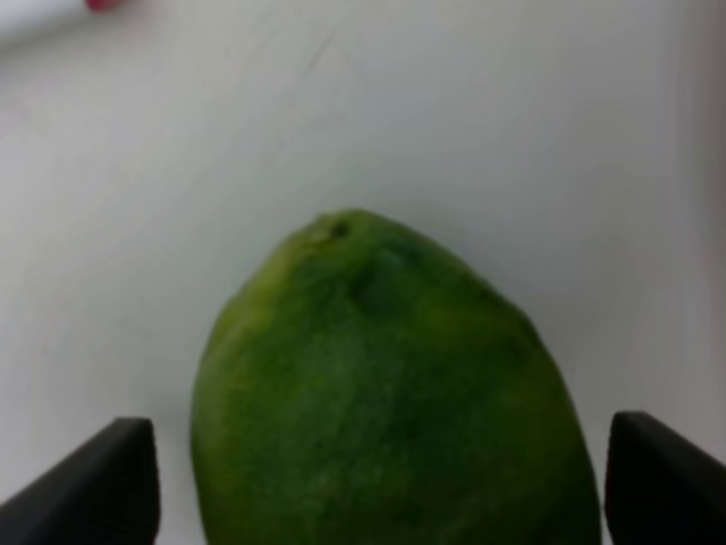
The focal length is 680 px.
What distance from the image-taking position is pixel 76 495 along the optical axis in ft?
0.30

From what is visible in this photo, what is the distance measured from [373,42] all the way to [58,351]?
0.08 metres

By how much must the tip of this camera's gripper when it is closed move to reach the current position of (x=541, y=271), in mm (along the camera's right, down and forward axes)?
(33, -32, 25)

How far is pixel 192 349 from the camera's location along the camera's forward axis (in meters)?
0.14

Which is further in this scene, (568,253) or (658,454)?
(568,253)

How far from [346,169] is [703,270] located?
0.08 meters

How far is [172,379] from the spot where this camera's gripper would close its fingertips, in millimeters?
46

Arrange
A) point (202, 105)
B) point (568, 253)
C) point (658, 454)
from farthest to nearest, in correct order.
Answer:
point (568, 253), point (202, 105), point (658, 454)

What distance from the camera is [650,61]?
0.14 metres

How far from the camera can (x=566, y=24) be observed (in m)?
0.13

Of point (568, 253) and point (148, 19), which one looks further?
point (568, 253)

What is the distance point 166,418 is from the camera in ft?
0.45

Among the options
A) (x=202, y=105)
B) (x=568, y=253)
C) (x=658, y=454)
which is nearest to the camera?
(x=658, y=454)

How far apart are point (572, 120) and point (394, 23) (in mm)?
41

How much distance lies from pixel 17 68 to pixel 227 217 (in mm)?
42

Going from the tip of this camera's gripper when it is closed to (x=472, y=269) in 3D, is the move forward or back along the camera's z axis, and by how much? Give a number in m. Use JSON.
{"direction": "forward", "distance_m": 0.022}

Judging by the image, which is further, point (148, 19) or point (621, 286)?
point (621, 286)

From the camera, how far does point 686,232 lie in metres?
0.15

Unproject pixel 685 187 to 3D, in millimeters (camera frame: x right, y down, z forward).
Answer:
(68, -19, 146)

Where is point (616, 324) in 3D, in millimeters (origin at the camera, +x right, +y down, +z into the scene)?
(56, 11, 153)

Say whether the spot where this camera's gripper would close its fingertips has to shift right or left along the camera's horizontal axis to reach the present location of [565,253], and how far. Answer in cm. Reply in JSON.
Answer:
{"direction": "right", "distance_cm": 3.8}

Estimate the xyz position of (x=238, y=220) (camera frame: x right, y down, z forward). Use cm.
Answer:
(-2.3, -1.0, 12.9)

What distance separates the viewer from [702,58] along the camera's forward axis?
0.448 ft

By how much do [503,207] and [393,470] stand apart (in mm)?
71

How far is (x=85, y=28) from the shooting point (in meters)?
0.11

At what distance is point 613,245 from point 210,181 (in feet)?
0.28

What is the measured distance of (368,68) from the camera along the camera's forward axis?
0.12 m
